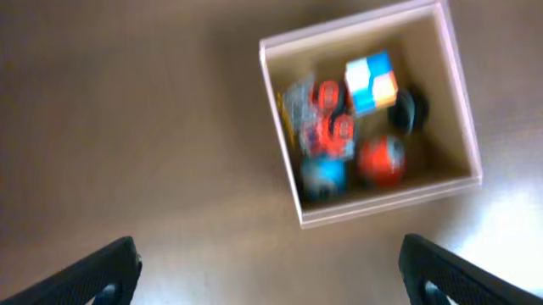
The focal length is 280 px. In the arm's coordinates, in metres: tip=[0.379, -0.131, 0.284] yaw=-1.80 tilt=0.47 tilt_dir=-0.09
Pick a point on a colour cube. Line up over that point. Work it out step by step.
Colour cube: at (370, 80)
Spot straight below the gripper: (286, 179)
Error right in the image ≈ 0.100 m
Error up in the image ≈ 0.125 m
Image right, in the arm's axes = (cos(yaw), sin(yaw)) = (cos(-1.80), sin(-1.80)) = (-0.227, -0.974)
Image up, in the arm's axes = (-sin(yaw), cos(yaw)) = (0.974, -0.227)
Move = error right · image right + error up · image up = 0.100 · (-0.227, -0.974) + 0.125 · (0.974, -0.227) = (0.099, -0.126) m
Target = tip + move = (0.379, -0.131) + (0.099, -0.126) = (0.478, -0.257) m
Distance to move = √(0.099² + (-0.126)²) = 0.160 m
Lined up already (within 0.02 m)? 0.160 ≥ 0.02, so no
